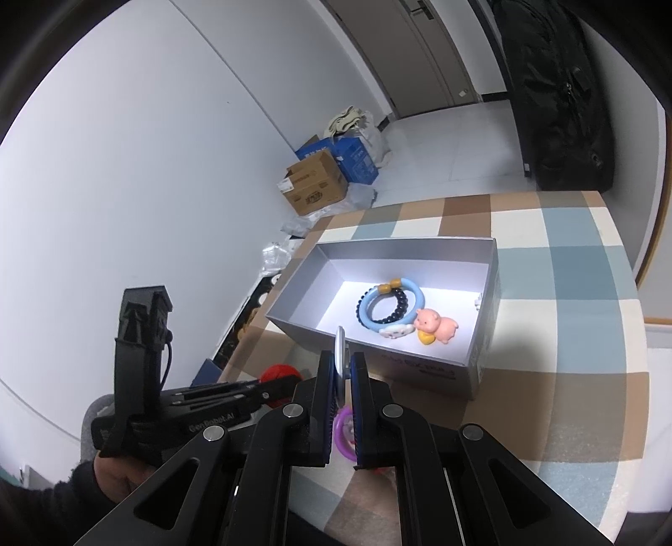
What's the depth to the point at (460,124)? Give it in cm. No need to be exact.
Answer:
144
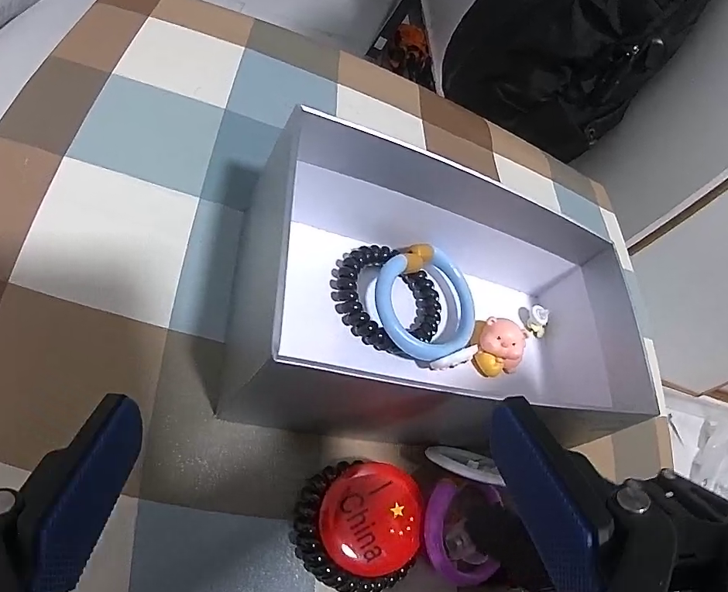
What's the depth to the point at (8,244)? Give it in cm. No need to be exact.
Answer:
14
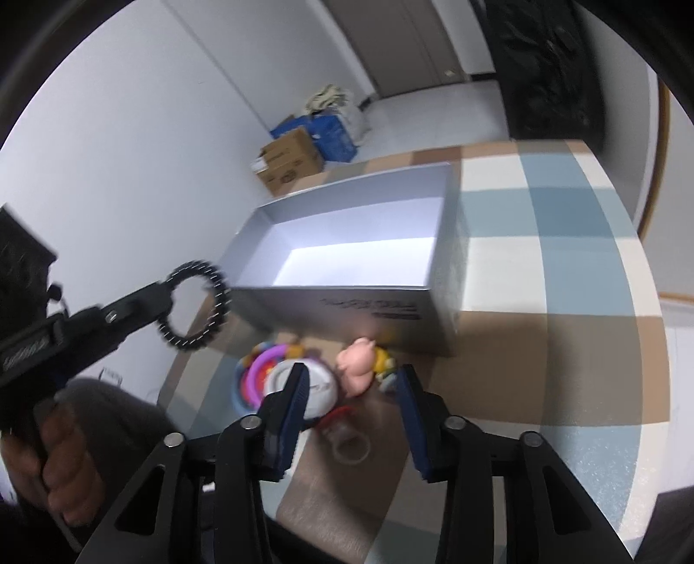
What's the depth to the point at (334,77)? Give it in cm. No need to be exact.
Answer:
156
